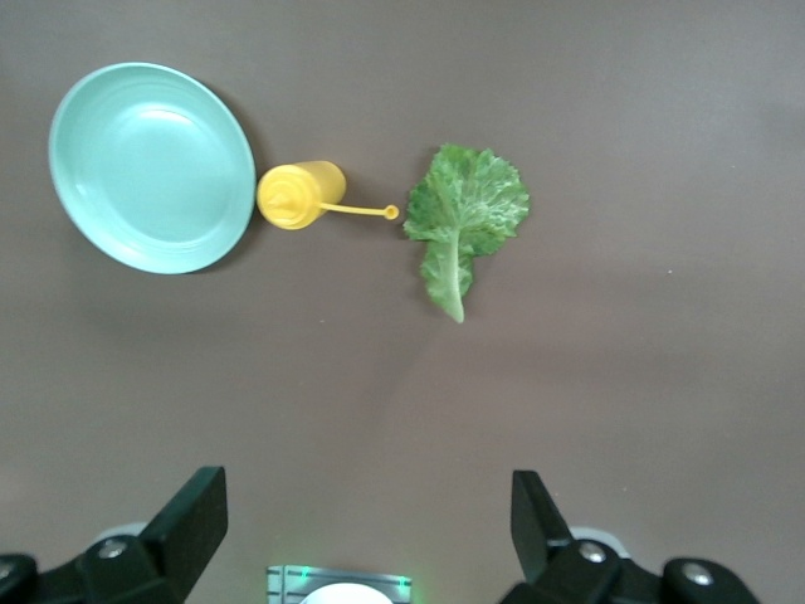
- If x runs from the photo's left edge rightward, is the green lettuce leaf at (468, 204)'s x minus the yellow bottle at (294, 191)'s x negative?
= no
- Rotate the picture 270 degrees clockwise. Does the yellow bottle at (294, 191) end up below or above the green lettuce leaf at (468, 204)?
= below
